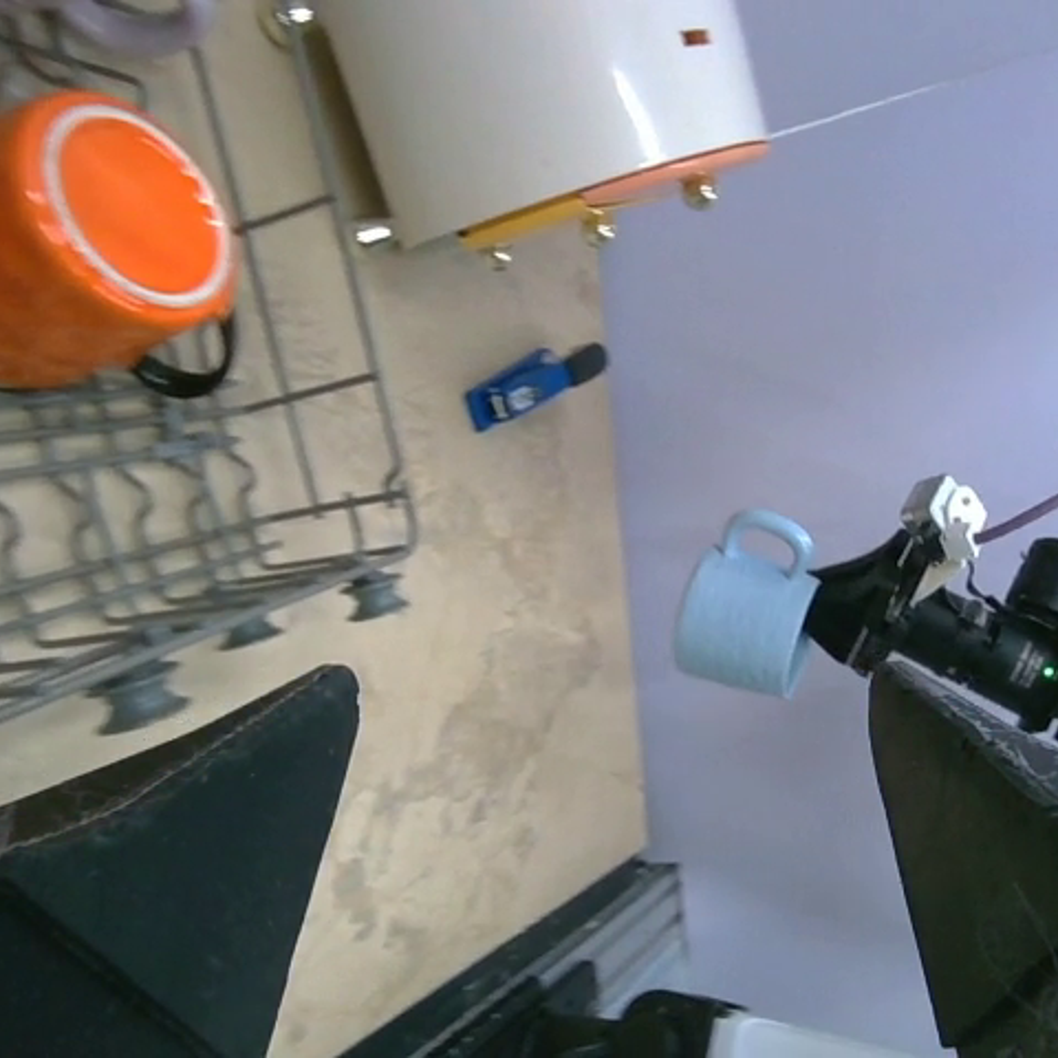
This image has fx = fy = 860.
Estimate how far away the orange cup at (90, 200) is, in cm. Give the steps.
Actual span ≈ 9.7 cm
Opposite edges: (90, 93), (90, 373)
Span in pixels = 373 − 93 = 280 px
Depth = focal length × actual span ÷ span in pixels = 860 × 9.7 ÷ 280 = 29.8 cm
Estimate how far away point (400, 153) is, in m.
0.48
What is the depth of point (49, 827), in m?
0.08
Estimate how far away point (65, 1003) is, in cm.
7.4
